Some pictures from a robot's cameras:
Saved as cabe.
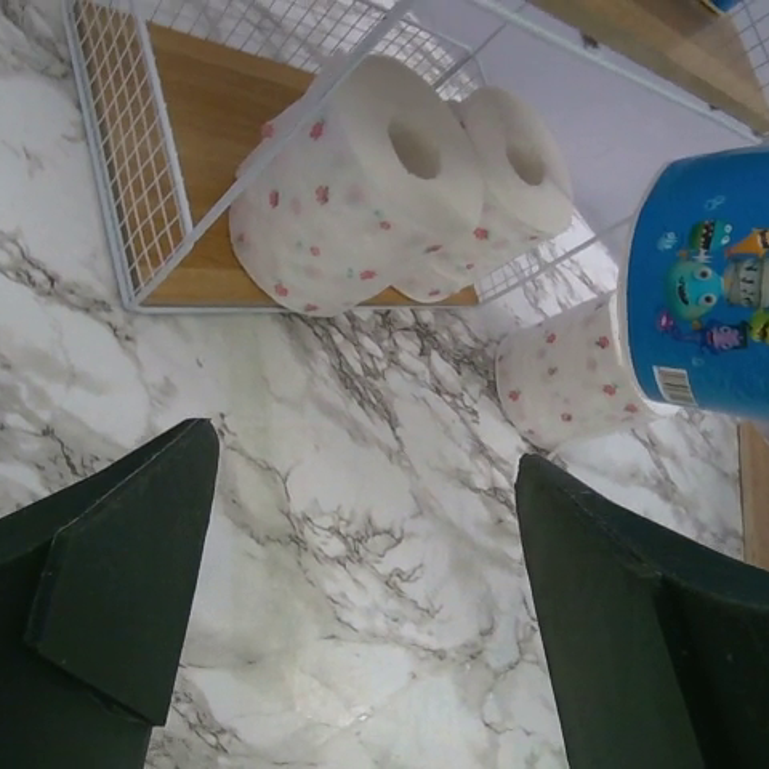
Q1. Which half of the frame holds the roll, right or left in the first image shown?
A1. right

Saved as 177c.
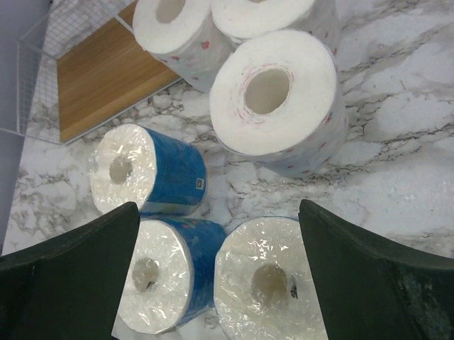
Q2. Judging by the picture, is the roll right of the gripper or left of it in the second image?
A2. left

